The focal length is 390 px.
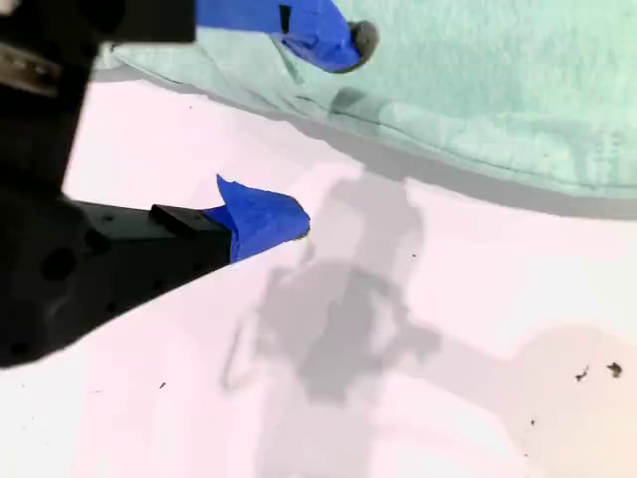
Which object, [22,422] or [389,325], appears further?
[22,422]

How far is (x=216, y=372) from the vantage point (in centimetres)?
18.0

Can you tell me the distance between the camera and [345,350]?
0.150 meters

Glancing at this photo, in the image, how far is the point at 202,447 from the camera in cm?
17.9

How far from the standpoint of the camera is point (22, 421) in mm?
245

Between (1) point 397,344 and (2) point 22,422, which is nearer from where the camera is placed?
(1) point 397,344

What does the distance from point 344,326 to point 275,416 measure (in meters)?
0.051

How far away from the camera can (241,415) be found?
171 mm

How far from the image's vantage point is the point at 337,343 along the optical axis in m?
0.152

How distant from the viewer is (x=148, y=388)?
199 mm

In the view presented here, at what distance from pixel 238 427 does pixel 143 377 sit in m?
0.064

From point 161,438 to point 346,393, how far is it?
0.105m

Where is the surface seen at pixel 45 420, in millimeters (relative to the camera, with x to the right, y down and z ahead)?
(-166, 106, 233)

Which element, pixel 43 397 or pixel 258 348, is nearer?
pixel 258 348

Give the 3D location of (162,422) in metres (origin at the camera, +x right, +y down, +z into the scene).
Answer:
(-0.078, 0.088, 0.192)

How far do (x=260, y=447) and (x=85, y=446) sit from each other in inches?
5.06

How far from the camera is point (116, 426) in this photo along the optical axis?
20.9 centimetres

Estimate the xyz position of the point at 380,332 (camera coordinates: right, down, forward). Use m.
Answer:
(0.022, 0.032, 0.143)

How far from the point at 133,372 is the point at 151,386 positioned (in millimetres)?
16

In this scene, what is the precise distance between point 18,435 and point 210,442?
6.34 inches

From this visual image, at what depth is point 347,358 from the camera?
0.149 m
